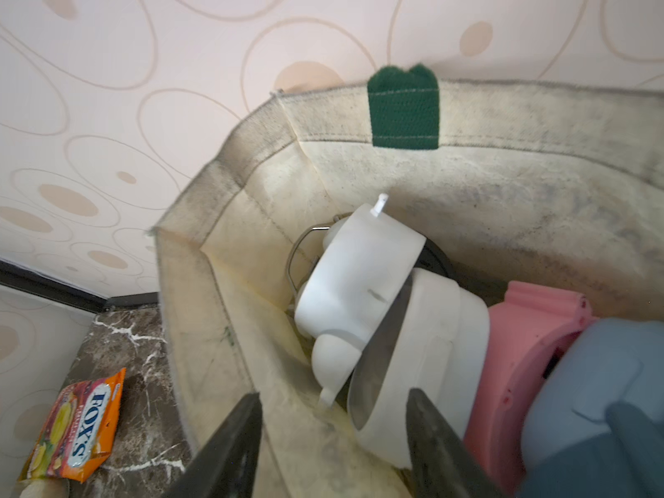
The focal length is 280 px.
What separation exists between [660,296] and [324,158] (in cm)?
19.2

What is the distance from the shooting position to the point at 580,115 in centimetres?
10.5

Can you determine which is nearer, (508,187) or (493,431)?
(493,431)

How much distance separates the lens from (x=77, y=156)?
0.271 m

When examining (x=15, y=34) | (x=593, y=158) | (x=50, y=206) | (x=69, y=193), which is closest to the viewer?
(x=593, y=158)

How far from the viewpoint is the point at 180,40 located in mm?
177

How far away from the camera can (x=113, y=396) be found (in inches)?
16.77

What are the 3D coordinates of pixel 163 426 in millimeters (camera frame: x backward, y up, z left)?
(-383, -226, 230)

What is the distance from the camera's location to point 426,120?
146 mm

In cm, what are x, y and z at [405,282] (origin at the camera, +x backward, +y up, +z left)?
(-14.8, -1.6, -3.9)

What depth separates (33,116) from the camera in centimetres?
23.3

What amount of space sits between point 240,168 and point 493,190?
6.02 inches

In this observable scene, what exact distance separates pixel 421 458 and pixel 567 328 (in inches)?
4.03

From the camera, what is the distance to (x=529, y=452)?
12.0 centimetres

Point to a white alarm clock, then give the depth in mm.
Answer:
(358, 285), 141 mm

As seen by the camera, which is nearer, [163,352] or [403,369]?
[403,369]

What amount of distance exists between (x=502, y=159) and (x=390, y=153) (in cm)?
6.0

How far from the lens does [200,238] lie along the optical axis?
175 mm
